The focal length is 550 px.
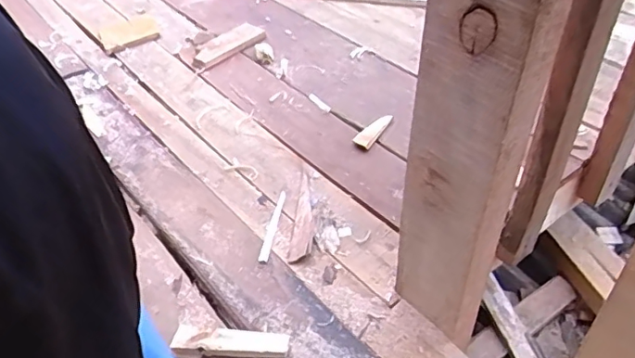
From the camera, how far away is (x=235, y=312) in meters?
0.626

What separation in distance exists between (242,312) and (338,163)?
0.294 m

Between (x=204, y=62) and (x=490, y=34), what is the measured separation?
79.7cm

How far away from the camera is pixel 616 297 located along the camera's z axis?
394 millimetres

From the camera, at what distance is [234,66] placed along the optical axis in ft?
3.535

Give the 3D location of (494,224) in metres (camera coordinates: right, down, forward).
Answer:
(0.159, 0.041, 0.492)

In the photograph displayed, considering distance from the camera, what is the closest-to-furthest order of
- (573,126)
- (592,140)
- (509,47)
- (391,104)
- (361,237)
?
(509,47) < (573,126) < (361,237) < (592,140) < (391,104)

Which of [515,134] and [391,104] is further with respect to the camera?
[391,104]

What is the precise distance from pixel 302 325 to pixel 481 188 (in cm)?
26.2

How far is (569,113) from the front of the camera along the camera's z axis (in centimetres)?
59.3

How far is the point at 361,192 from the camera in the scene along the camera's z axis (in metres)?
0.782

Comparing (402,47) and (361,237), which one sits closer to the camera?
(361,237)

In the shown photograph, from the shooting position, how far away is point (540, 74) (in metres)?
0.391

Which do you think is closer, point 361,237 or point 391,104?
point 361,237

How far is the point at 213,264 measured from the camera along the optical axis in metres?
0.677

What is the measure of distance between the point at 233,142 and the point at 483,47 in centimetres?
56.4

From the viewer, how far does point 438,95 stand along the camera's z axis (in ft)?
1.432

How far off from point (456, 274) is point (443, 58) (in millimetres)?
221

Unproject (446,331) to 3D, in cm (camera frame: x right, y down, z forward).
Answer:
(13.9, 16.5, 59.1)

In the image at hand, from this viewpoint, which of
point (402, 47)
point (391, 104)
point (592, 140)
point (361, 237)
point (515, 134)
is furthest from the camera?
point (402, 47)

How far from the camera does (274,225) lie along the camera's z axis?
734 millimetres

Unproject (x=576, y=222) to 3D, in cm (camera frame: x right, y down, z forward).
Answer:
(53.8, 9.0, 113.6)

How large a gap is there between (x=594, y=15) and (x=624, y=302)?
0.283m
